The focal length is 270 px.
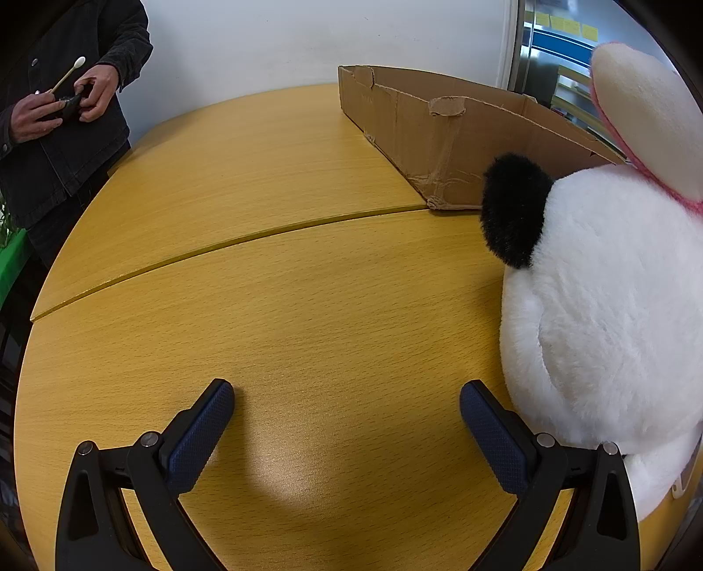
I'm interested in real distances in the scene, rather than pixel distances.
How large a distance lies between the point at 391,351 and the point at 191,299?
12.5 cm

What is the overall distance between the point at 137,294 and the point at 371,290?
168 mm

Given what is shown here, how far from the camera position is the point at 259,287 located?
0.507 ft

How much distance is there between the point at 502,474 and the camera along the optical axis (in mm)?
60

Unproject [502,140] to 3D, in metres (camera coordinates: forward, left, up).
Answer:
(0.141, -0.108, 0.114)

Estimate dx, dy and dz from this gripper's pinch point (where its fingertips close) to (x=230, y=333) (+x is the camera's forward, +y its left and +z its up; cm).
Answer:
(0.5, 6.4, 1.7)

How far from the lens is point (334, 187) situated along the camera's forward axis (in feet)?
0.721

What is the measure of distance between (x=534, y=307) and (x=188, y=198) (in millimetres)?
291

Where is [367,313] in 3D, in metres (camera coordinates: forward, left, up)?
(0.143, -0.010, -0.006)

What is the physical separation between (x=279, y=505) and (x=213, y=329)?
9.8 centimetres

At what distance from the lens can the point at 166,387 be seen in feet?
0.378

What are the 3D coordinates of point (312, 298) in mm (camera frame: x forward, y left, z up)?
(149, 20, 2)

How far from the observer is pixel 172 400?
0.111m

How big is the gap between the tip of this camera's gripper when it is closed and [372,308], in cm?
3.7

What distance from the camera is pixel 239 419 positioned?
108 millimetres

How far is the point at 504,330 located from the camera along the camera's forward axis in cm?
9.7

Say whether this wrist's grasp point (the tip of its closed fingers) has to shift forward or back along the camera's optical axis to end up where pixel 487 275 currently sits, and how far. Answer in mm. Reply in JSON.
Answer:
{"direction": "forward", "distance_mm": 29}

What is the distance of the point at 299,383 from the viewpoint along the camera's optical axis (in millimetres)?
120

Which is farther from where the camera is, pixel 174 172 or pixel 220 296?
pixel 174 172

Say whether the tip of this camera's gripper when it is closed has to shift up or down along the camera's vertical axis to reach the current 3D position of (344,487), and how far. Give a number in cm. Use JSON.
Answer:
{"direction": "down", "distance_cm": 4.2}

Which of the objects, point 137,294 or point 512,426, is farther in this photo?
point 137,294

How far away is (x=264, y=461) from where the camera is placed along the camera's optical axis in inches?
3.85

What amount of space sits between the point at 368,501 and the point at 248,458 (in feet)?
0.180

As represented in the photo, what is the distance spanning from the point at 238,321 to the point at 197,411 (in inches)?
2.66

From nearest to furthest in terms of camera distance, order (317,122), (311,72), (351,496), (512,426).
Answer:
1. (512,426)
2. (351,496)
3. (317,122)
4. (311,72)

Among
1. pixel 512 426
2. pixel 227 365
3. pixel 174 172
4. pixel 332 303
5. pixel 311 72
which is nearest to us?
pixel 512 426

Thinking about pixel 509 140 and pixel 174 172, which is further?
pixel 174 172
